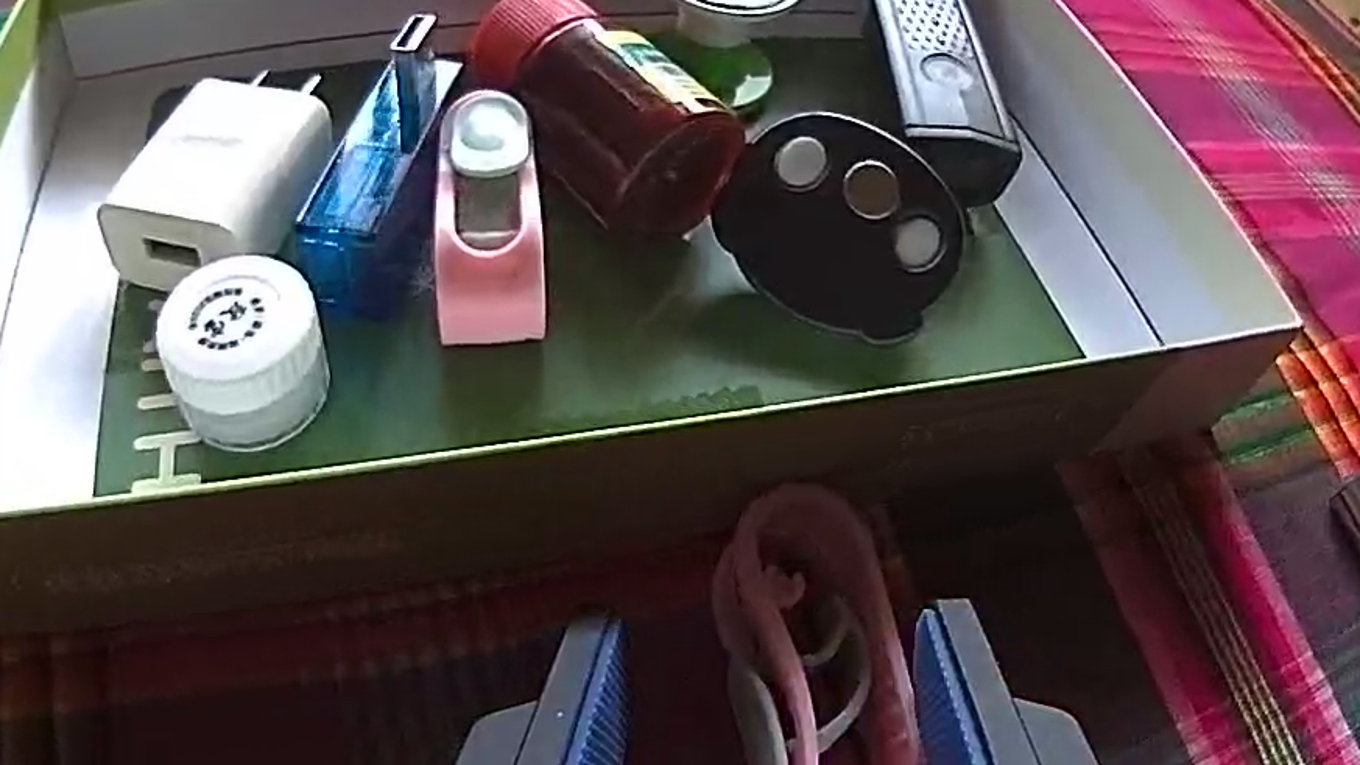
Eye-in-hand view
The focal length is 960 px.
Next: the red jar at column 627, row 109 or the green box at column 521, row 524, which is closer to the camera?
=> It's the green box.
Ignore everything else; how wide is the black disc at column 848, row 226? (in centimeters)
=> Looks like 4.6 cm.
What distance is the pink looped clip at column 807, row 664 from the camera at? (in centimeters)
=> 12.8 cm.
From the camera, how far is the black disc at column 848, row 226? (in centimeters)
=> Estimated at 17.4 cm.
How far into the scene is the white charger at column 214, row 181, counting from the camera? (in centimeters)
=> Somewhere near 14.6 cm.
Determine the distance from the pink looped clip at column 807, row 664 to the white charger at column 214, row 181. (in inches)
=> Approximately 5.0 in.
